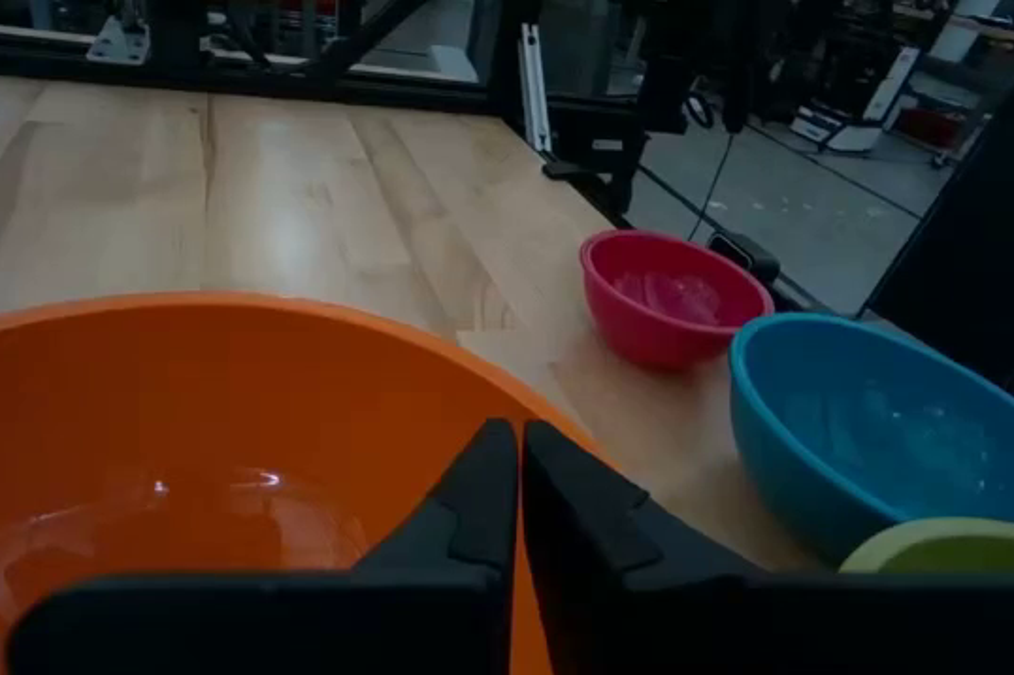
- width across the pink bowl at 673,298: 11 centimeters
- the blue bowl at 883,442 distance to camera: 31 centimeters
- the pink bowl at 673,298 depth estimate: 40 centimeters
- the orange bowl at 196,430 z-depth: 21 centimeters
- the green bowl at 933,545 distance from the blue bowl at 883,442: 14 centimeters
